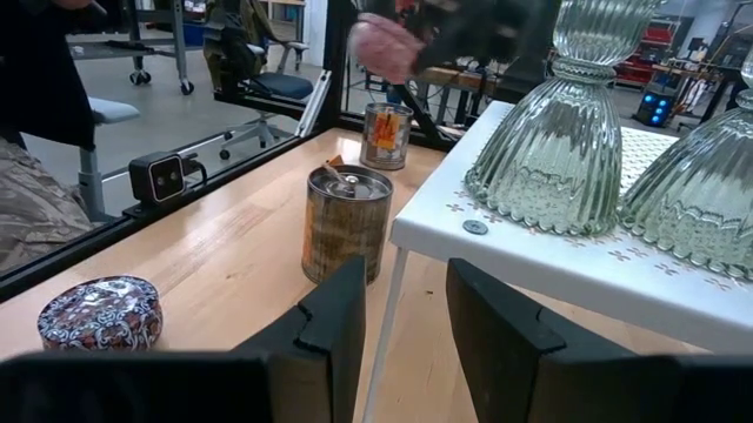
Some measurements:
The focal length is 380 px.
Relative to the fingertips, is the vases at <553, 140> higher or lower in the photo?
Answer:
Higher.
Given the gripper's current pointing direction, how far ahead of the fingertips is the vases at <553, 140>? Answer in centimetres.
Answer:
6.4 centimetres.
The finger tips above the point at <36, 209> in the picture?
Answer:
Nope.
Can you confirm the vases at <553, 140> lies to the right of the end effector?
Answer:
Yep.
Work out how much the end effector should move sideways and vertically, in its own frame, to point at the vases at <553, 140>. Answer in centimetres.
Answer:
Right 6.4 centimetres; up 2.8 centimetres.
